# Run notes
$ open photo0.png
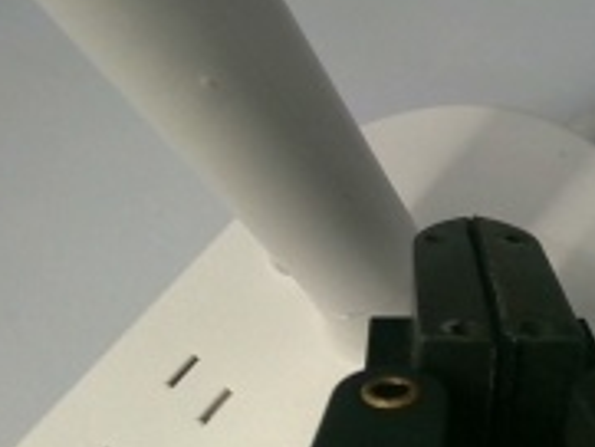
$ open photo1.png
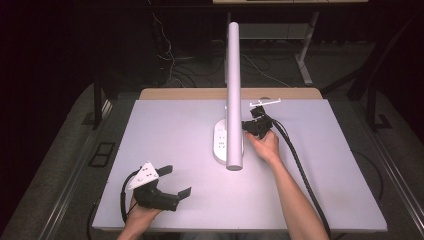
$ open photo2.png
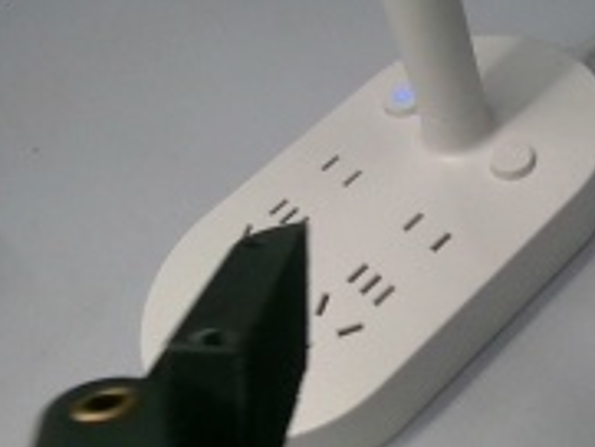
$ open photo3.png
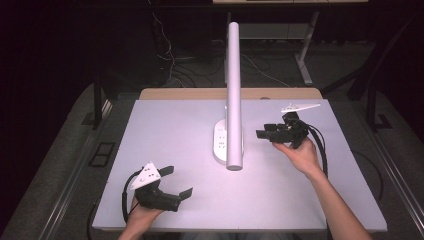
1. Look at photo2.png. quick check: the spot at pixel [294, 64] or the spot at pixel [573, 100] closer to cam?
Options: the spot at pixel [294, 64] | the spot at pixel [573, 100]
the spot at pixel [573, 100]
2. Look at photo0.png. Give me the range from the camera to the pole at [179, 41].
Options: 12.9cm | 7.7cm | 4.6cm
7.7cm
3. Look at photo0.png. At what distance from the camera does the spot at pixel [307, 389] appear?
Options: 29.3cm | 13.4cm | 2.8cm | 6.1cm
13.4cm
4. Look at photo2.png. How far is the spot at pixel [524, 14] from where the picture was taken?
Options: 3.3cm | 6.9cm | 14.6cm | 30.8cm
30.8cm
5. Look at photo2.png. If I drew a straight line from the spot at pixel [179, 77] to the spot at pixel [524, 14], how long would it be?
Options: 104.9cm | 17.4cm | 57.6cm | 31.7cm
17.4cm
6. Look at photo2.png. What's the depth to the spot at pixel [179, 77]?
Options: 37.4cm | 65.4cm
37.4cm
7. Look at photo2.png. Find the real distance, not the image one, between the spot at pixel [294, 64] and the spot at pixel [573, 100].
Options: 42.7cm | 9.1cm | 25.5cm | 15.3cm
15.3cm
